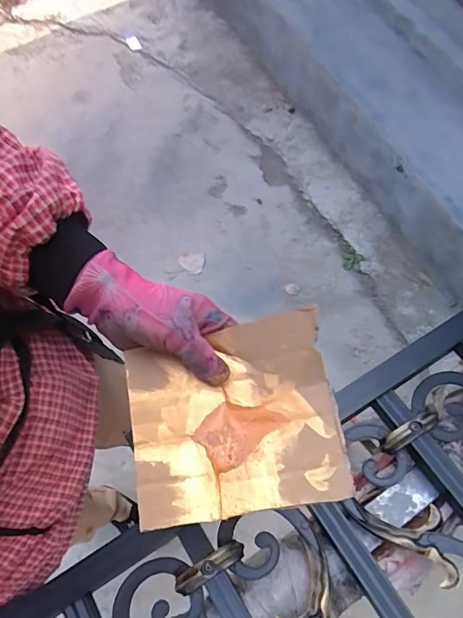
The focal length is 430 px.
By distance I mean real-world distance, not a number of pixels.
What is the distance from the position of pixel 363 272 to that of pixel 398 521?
3.534ft

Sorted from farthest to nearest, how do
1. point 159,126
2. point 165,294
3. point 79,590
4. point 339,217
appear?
1. point 159,126
2. point 339,217
3. point 79,590
4. point 165,294

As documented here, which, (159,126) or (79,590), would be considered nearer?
(79,590)

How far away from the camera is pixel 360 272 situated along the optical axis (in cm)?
144.8

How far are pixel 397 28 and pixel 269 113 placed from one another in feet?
1.602

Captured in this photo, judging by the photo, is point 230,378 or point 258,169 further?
point 258,169

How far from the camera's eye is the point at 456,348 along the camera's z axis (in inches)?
20.82

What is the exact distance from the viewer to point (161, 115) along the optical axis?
1765mm

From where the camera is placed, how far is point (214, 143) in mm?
1725

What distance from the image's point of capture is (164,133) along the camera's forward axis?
1718 mm

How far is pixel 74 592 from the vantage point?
1.337 ft

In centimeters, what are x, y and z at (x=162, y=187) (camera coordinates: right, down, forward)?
(-24.8, -43.0, 163.2)

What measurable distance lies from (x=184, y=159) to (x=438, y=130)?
2.810ft

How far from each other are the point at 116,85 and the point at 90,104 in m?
0.131

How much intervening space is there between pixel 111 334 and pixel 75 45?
6.548ft

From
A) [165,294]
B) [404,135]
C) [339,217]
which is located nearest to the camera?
[165,294]

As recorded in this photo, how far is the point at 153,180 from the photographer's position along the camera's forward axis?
163.4cm

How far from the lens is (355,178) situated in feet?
5.253

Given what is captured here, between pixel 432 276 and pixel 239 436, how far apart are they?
4.145 ft

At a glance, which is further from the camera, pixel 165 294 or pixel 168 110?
pixel 168 110

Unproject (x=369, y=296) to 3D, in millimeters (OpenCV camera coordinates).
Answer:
(450, -36, 1427)

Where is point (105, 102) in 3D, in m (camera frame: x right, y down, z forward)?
(-0.488, -0.789, 1.793)

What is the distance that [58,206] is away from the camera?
312mm
